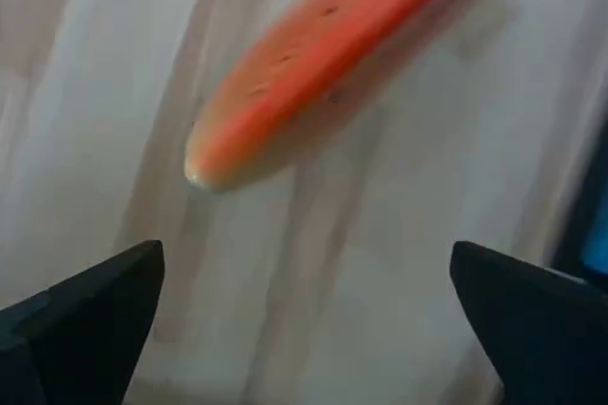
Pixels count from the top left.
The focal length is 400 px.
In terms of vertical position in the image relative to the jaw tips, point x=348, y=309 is further down.
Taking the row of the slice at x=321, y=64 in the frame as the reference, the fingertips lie below it.
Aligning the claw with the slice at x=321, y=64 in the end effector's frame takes 0 inches to the right and 2 inches up.
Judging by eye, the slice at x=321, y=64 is 4 inches from the camera.
